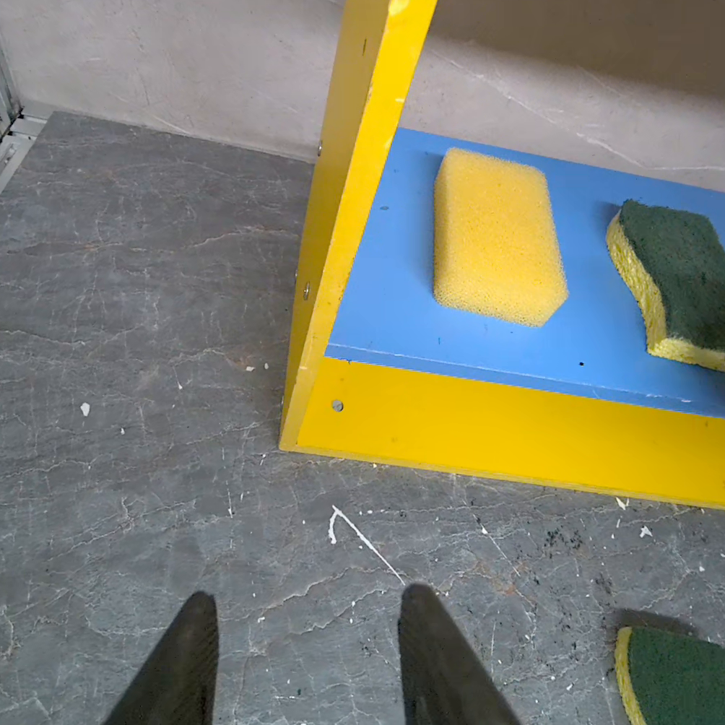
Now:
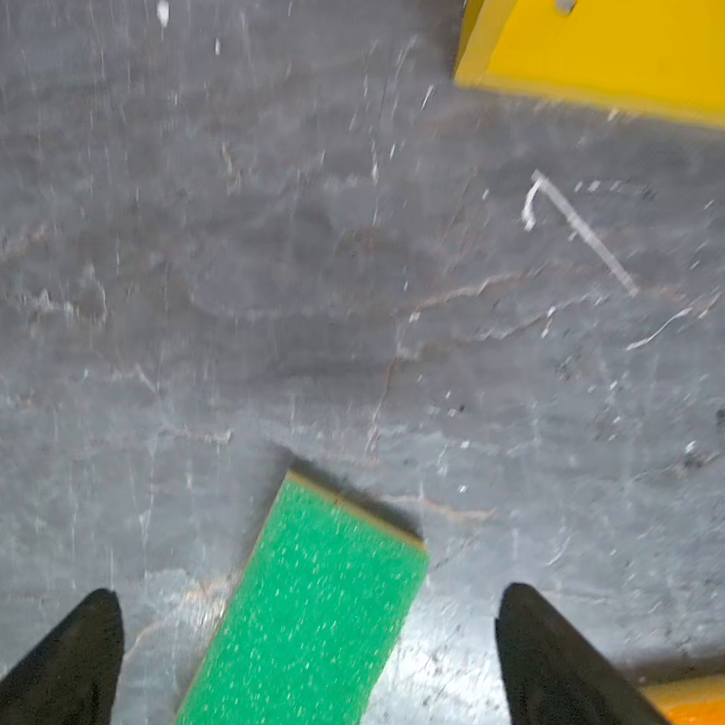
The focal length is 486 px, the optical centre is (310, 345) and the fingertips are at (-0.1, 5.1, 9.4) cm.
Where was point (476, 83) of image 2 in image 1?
[292, 450]
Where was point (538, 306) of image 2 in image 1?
[345, 600]
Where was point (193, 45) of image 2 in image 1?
[105, 430]
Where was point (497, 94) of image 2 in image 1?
[306, 456]
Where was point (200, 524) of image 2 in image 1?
out of view
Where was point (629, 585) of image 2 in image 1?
out of view
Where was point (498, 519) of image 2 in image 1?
out of view
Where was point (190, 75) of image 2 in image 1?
[101, 450]
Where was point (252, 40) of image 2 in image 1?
[147, 426]
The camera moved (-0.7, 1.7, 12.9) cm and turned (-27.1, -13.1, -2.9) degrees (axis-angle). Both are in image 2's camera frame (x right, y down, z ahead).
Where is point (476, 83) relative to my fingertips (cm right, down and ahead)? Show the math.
Match in image 1: (292, 450)
Lens distortion: small, but non-square pixels can throw off triangulation
Depth ≈ 23.5 cm
Right of the camera ≈ 8.0 cm
Down from the camera ≈ -11.8 cm
Offset = (right, down, depth) − fingertips = (8.0, -11.8, 23.5) − (-0.1, 5.1, 9.4) = (8.1, -16.9, 14.1) cm
Between the fingers? no
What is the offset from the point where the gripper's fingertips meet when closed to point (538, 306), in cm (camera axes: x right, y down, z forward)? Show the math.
Match in image 1: (345, 600)
Lens distortion: small
Corrected for the turn = (345, 600) rotated by (27.1, 13.1, 2.9) degrees = (445, 358)
Parallax in x = 445 − 538 = -93 px
Pixels from centre = 445 − 310 = 135 px
Depth = (focal length × move right − pixels from centre × move ahead) ÷ parallax = (486 × (-0.7) − 135 × 12.9) ÷ (-93) = (-340.2 − 1741.5) ÷ (-93) = -2081.7 ÷ (-93) = 22.4 cm
Right of the camera = (x − centre x) × depth ÷ focal length = (538 − 310) × 22.4 ÷ 486 = 10.5 cm
Down from the camera = (y − centre y) × depth ÷ focal length = (306 − 345) × 22.4 ÷ 486 = -1.8 cm
Offset = (right, down, depth) − fingertips = (10.5, -1.8, 22.4) − (-0.1, 5.1, 9.4) = (10.6, -6.9, 13.0) cm
Between the fingers? no
